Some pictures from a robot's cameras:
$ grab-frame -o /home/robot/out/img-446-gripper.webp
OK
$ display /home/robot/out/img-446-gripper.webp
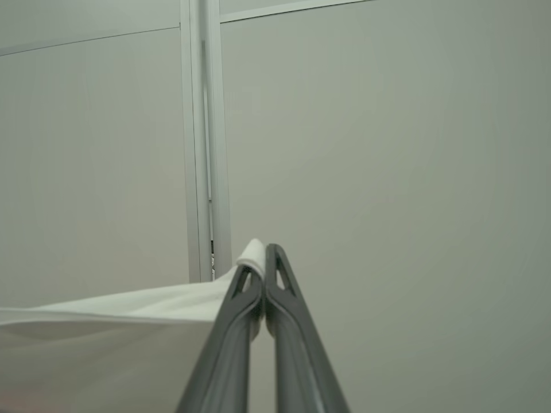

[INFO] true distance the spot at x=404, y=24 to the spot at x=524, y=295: 454 millimetres
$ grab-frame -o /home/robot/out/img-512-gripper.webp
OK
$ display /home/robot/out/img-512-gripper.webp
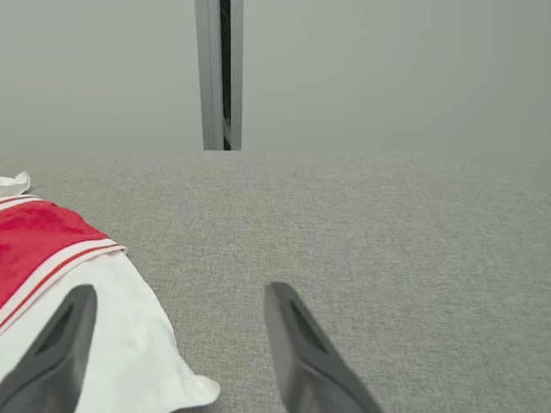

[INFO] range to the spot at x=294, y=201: 329 millimetres
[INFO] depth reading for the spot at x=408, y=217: 318 millimetres
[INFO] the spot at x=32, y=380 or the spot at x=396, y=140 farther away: the spot at x=396, y=140
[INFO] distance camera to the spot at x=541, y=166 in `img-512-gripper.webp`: 434 millimetres
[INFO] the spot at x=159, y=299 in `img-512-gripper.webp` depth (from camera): 221 millimetres
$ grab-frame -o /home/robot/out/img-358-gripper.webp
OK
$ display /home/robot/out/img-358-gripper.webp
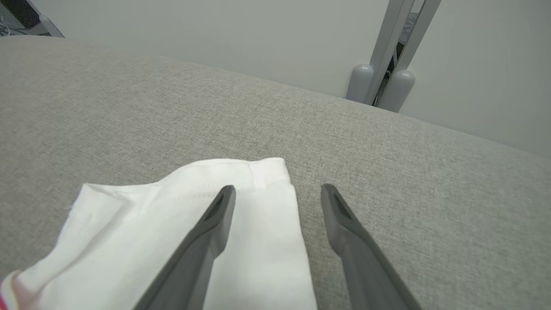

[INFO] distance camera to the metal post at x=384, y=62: 364 millimetres
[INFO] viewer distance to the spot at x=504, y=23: 257 millimetres
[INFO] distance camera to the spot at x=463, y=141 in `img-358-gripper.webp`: 144 millimetres
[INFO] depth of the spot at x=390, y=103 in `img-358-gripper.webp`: 404 millimetres
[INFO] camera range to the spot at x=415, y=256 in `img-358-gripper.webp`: 98 millimetres
